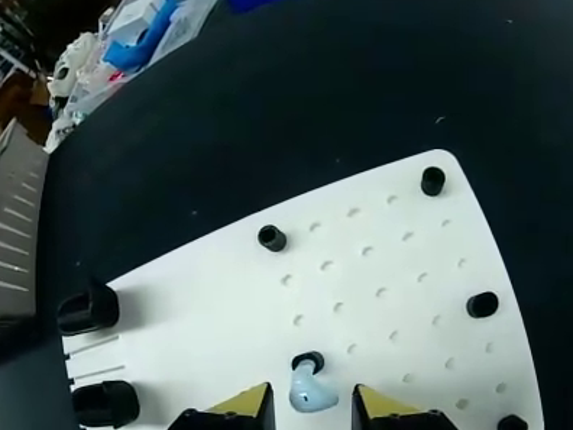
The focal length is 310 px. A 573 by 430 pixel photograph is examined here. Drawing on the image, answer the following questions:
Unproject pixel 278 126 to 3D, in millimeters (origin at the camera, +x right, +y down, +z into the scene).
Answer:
(-6, -56, 188)

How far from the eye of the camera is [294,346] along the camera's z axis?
0.429ft

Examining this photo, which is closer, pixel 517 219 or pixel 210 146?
pixel 517 219

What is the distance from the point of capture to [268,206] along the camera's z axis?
16.9cm

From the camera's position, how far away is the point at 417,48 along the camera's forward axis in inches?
7.14

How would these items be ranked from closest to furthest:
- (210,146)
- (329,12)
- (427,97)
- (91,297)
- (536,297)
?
(536,297)
(91,297)
(427,97)
(210,146)
(329,12)

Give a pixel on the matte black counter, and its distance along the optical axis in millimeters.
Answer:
[538, 97], 142 millimeters

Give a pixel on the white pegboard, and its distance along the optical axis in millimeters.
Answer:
[394,271], 129 millimeters

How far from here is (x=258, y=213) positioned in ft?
0.525

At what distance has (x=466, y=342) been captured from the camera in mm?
107

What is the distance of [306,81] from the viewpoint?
0.643ft

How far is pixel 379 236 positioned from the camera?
136 mm

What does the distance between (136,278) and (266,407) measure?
13.0cm

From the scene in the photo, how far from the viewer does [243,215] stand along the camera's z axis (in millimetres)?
172

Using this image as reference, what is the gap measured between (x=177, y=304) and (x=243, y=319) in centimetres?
4.3

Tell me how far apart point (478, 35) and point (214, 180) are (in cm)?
22.4

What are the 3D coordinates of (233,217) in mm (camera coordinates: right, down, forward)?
(-30, 1, 174)

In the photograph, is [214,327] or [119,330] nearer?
[214,327]

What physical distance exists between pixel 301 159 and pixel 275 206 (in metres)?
0.034
